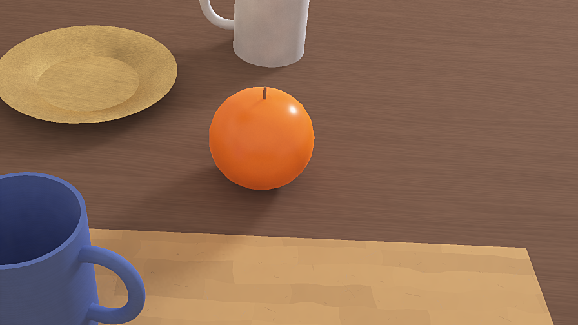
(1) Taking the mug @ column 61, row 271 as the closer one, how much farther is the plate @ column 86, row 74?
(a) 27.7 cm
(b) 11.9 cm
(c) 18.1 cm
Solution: a
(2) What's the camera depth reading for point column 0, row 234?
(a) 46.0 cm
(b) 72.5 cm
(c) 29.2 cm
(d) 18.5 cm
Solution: a
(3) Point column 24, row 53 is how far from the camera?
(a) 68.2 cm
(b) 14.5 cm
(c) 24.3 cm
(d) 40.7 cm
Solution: a
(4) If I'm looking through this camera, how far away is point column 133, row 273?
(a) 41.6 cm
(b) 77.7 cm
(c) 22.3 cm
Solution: a
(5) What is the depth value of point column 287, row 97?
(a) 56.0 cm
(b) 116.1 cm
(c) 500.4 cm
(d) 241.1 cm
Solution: a
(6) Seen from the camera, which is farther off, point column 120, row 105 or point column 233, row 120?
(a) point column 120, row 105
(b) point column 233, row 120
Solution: a
